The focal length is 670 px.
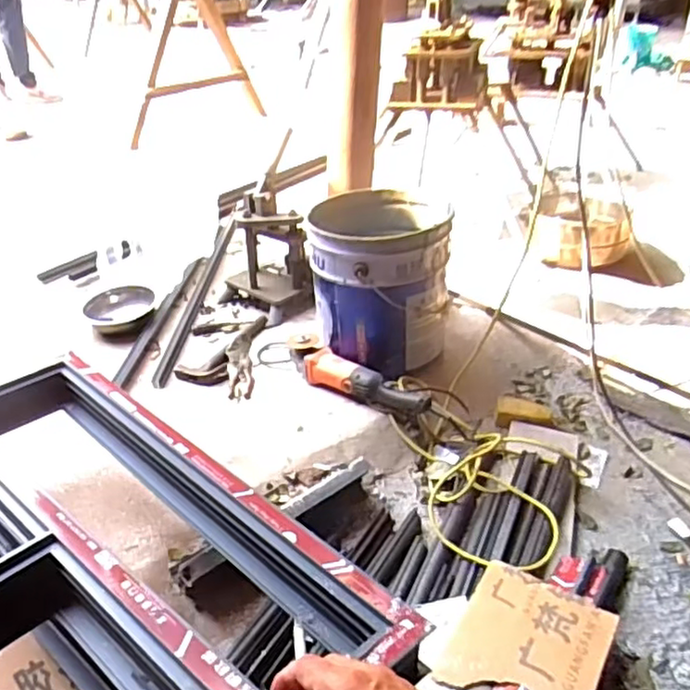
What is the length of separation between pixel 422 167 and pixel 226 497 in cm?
145.6

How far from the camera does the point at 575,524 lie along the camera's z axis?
116.9 centimetres

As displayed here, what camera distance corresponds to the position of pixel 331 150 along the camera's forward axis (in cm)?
152.0

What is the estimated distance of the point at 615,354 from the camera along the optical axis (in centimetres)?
162.8

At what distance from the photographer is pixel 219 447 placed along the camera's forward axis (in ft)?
3.980

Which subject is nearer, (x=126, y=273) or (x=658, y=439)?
(x=658, y=439)

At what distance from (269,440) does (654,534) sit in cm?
68.7

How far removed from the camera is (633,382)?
4.926 ft

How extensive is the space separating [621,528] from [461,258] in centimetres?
118.8

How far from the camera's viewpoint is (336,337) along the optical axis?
137.7cm

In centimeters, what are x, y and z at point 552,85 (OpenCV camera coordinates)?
(64.7, -81.8, 229.1)

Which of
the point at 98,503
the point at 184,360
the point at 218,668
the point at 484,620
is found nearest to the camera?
the point at 218,668

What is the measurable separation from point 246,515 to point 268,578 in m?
0.080

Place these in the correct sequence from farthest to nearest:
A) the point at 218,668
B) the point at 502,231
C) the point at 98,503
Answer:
the point at 502,231 → the point at 98,503 → the point at 218,668

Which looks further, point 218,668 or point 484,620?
point 484,620

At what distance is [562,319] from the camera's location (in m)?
1.720

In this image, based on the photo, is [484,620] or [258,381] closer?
[484,620]

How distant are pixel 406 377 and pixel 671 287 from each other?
0.898 m

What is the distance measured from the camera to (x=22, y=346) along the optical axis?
1.540 meters

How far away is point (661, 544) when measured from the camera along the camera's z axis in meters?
1.164

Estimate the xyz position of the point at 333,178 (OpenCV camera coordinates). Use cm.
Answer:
(-3.4, -36.7, 153.0)

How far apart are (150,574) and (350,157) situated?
0.959 meters

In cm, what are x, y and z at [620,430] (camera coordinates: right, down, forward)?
(53.7, 17.6, 137.8)
